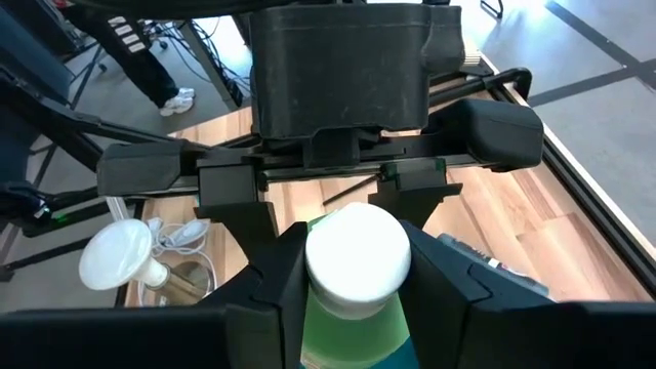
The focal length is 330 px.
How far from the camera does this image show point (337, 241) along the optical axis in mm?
86

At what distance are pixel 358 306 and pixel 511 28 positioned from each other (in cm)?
244.8

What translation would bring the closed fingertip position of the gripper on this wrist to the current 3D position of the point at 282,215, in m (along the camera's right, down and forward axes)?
(-0.087, 0.041, 0.475)

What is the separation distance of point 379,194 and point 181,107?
2.450 metres

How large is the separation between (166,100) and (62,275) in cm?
122.5

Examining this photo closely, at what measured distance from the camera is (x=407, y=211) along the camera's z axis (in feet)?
0.474

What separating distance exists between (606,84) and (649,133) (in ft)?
1.102

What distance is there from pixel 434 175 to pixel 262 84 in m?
0.090

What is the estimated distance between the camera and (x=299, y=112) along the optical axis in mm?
86

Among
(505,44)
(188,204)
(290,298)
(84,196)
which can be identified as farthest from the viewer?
(505,44)

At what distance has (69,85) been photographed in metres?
3.043

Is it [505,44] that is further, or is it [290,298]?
[505,44]

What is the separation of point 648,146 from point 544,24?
99.3 cm

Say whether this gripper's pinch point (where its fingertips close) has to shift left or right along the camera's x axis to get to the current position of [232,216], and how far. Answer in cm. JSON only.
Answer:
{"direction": "left", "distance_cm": 4.7}

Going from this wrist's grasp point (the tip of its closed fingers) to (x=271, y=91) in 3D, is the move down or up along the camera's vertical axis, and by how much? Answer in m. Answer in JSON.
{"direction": "up", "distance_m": 0.042}

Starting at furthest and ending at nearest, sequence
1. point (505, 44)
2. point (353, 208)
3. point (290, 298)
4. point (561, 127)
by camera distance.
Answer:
1. point (505, 44)
2. point (561, 127)
3. point (353, 208)
4. point (290, 298)

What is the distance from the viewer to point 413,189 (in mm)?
139

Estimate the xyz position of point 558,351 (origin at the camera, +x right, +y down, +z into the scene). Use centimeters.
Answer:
(3.0, 2.2, 4.2)

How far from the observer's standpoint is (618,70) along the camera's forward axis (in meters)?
1.624

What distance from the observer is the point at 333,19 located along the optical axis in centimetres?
8.2

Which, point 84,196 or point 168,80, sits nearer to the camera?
point 84,196

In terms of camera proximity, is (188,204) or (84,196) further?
(84,196)

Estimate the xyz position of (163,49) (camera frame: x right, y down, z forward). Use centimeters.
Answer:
(-141.4, -114.3, 287.9)

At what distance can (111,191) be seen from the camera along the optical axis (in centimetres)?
12.3

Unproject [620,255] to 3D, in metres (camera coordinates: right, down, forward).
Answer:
(0.365, 0.092, 0.409)

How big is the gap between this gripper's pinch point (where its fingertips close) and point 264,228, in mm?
46

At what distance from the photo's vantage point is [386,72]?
8.7cm
